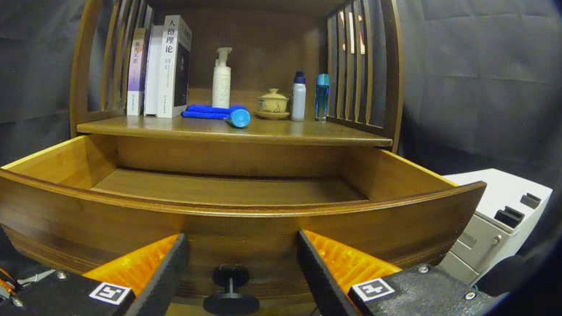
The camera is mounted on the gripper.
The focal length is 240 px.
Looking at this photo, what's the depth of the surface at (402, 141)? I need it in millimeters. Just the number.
1135
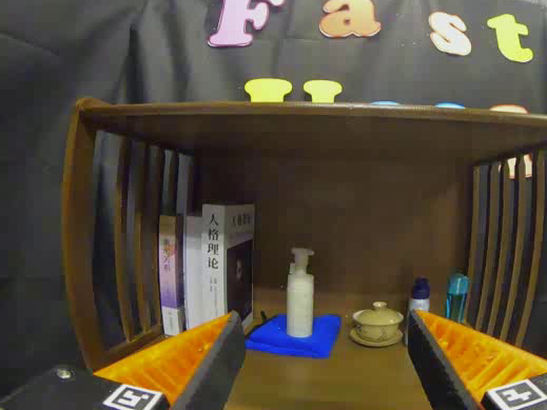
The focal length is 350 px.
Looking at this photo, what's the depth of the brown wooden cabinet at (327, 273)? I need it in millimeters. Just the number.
623
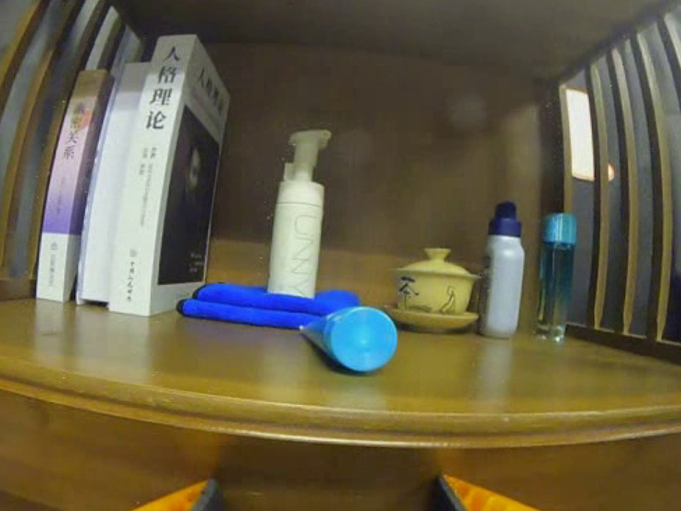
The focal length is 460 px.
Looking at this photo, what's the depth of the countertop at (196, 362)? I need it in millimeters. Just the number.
194
